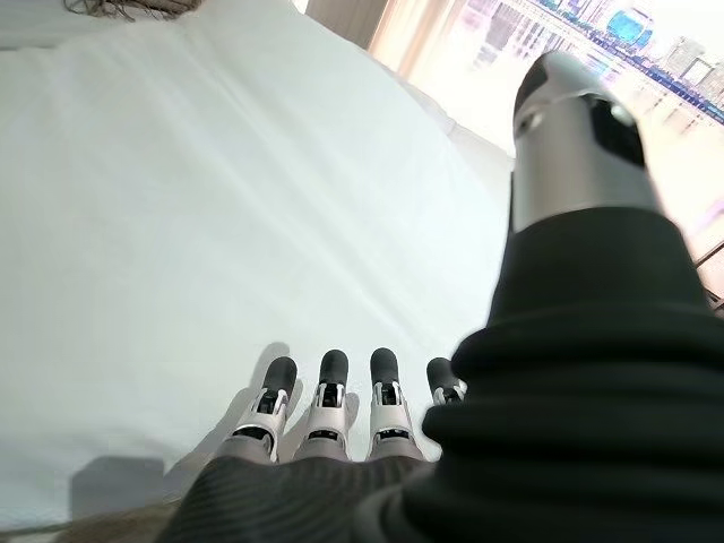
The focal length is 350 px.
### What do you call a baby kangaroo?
A joey

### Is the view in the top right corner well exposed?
No, it is overexposed and washed out.

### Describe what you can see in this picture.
A black and silver robotic hand is held over a large white cloth surface, with a bright city waterfront scene in the top right corner.

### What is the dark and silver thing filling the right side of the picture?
Robotic thumb

### Does the spot at (74, 306) or the spot at (256, 189) sit farther from the camera?
The spot at (256, 189).

### Estimate the true distance between the spot at (93, 372) and the spot at (256, 189). In inches, please. A rough figure will do. Write numbers in words.
Eight inches.

### Is the duvet at (205, 225) in excess of 6 inches from the lens? Answer yes or no.
Yes.

